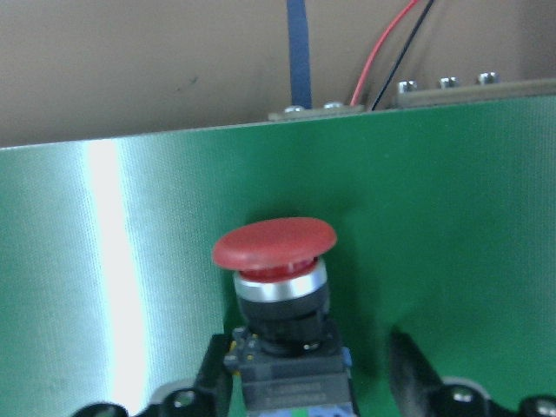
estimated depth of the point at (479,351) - 15.2 centimetres
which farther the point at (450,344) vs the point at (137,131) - the point at (137,131)
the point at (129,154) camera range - 14.8 centimetres
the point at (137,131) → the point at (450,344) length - 17.9 centimetres
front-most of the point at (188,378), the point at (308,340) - the point at (308,340)
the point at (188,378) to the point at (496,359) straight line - 11.8 centimetres
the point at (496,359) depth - 15.2 centimetres
